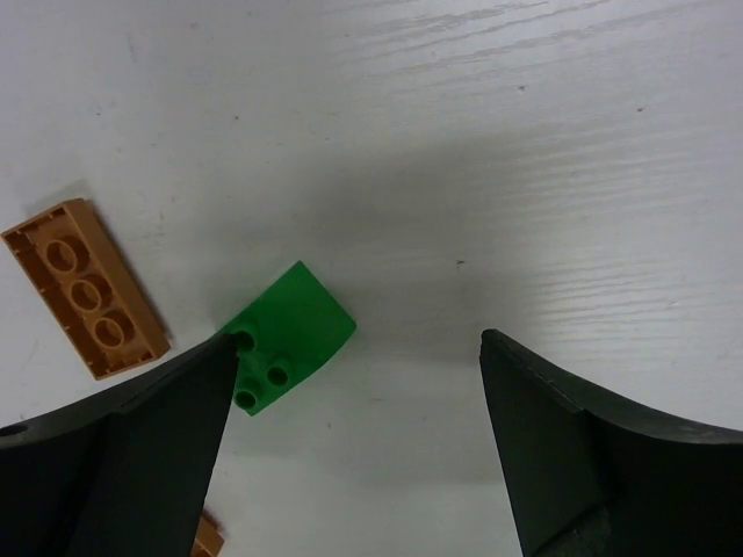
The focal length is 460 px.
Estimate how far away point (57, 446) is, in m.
0.065
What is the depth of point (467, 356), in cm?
16.3
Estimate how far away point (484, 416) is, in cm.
17.0
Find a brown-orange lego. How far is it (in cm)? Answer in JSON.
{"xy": [63, 248], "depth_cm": 16.5}
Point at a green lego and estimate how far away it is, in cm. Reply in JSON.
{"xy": [293, 330], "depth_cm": 15.3}
